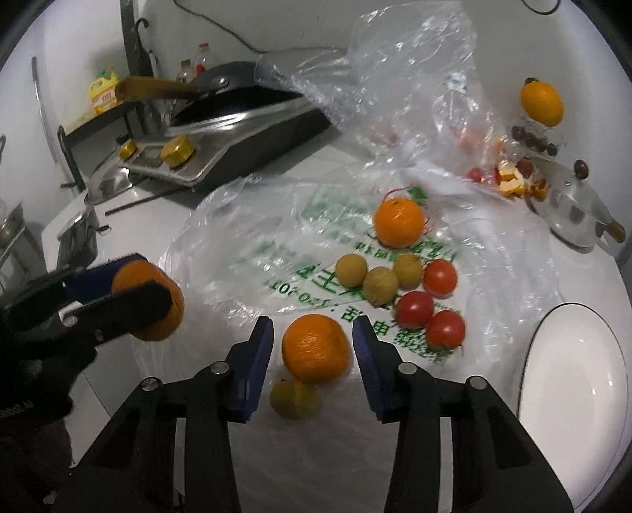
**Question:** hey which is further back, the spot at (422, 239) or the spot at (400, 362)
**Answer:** the spot at (422, 239)

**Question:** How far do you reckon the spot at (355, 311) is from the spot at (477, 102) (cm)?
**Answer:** about 30.1 centimeters

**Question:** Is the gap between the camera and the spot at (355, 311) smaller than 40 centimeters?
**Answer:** yep

